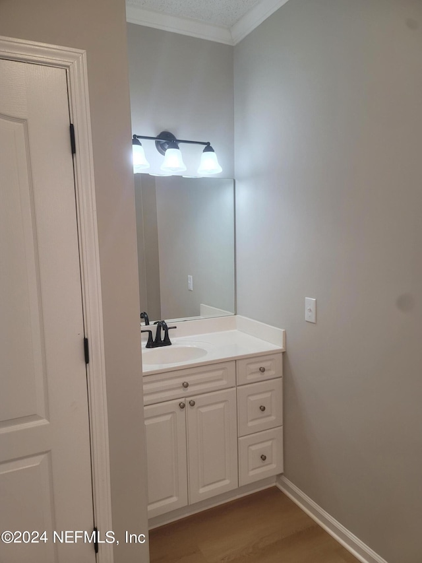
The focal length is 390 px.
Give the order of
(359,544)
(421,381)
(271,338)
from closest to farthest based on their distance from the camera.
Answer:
(421,381)
(359,544)
(271,338)

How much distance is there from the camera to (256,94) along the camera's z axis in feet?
7.75

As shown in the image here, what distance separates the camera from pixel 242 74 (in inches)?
97.7

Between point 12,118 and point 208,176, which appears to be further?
point 208,176

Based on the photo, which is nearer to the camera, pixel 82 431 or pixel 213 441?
pixel 82 431

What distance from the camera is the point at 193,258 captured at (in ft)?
8.61

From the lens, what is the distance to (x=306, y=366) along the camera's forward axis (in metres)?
2.11

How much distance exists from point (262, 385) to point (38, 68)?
1.84m

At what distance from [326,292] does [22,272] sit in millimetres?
1369

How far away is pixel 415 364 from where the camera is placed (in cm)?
153

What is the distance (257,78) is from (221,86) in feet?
0.98

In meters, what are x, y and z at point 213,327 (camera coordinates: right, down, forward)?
(0.02, 0.32, 2.66)

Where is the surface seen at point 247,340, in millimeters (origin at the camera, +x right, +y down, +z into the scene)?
(232, 376, 2459)

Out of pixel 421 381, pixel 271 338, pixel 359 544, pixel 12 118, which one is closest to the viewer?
pixel 12 118

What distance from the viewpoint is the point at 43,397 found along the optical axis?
4.39 ft

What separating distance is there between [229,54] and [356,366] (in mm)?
2098

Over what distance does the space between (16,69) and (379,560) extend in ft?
7.87

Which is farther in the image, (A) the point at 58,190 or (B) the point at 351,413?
(B) the point at 351,413

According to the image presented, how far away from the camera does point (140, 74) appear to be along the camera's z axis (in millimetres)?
2318

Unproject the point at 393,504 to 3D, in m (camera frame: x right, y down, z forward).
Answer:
(0.78, 0.95, 1.66)

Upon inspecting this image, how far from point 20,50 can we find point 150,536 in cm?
221

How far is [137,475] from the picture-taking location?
1511 millimetres

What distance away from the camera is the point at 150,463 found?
1.97m
